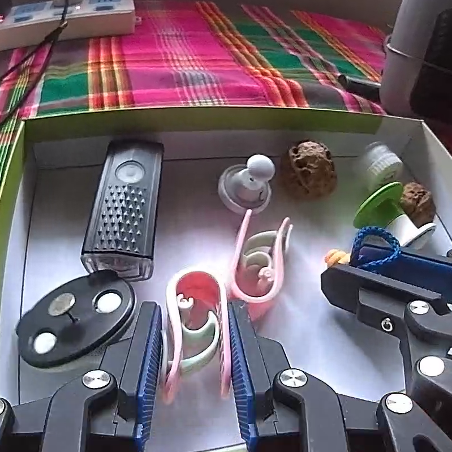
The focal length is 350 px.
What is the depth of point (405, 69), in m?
0.213
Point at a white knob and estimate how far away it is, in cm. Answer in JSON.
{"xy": [246, 184], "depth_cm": 15.4}
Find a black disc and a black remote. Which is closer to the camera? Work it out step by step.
Black disc: pixel (73, 319), depth ≈ 10.9 cm
Black remote: pixel (127, 206), depth ≈ 13.7 cm
Depths: 10.9 < 13.7
Closer to the camera: black disc
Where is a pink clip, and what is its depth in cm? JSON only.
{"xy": [195, 319], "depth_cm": 11.8}
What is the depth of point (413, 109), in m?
0.230
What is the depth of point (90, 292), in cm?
11.8
